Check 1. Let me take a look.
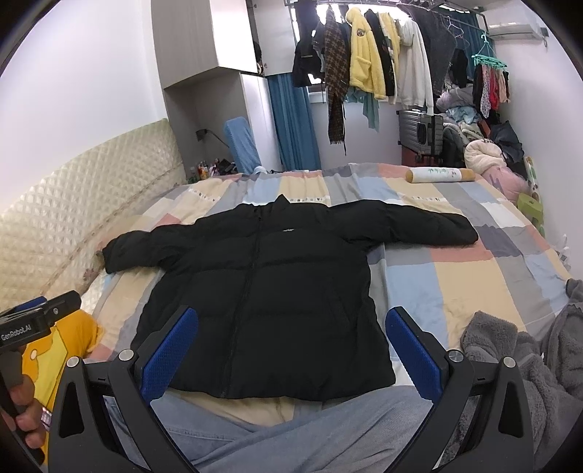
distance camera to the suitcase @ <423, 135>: 156 centimeters
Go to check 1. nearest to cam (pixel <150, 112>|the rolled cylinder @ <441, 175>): the rolled cylinder @ <441, 175>
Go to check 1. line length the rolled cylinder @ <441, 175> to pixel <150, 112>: 177 centimeters
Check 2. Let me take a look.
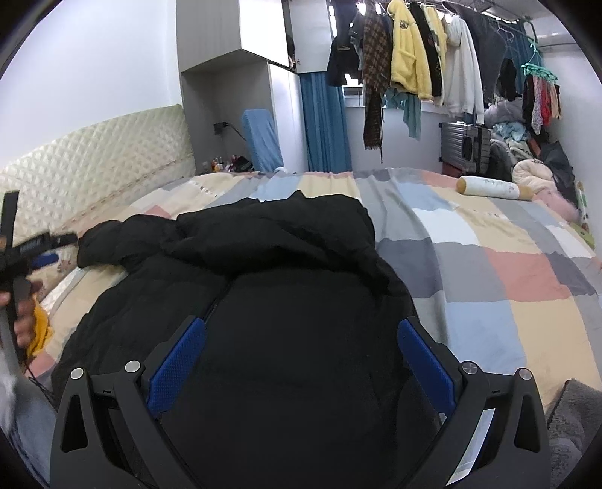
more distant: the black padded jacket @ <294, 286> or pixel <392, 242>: pixel <392, 242>
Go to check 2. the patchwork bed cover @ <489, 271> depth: 33 centimeters
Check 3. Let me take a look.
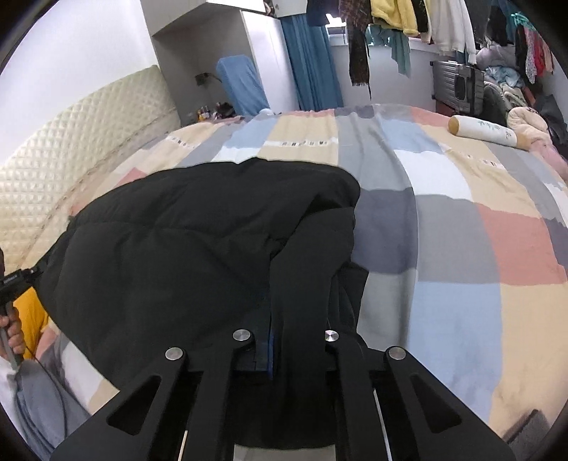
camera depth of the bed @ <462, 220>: 27 centimeters
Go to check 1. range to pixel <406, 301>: 43 centimeters
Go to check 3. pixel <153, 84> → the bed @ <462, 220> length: 143 centimeters
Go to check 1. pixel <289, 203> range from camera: 80 centimeters
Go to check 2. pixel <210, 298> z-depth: 32 centimeters
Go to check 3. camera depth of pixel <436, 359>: 16 centimeters
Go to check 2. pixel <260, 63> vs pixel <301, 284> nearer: pixel <301, 284>
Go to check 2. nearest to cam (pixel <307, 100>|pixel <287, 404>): pixel <287, 404>
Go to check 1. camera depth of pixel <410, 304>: 43 centimeters
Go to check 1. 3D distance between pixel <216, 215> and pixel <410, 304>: 67 centimeters
